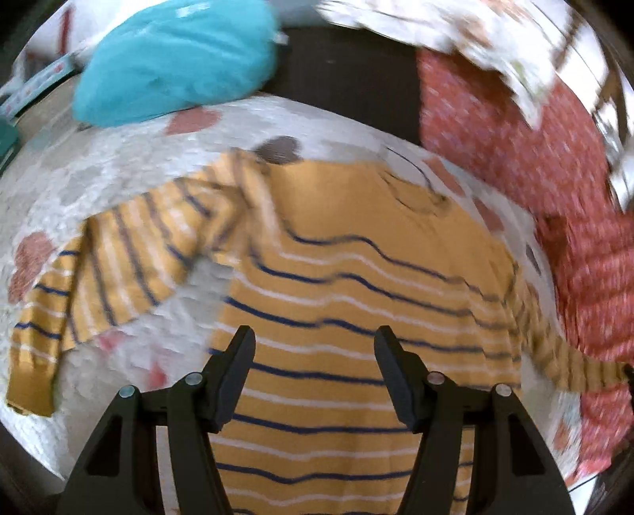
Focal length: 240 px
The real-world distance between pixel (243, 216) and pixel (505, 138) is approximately 0.551 m.
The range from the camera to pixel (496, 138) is 0.362 m.
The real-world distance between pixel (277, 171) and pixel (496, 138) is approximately 0.479 m.
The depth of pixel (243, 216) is 0.206 m.
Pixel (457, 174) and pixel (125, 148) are 0.591 m apart.
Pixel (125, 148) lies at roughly 0.231 m from the camera.
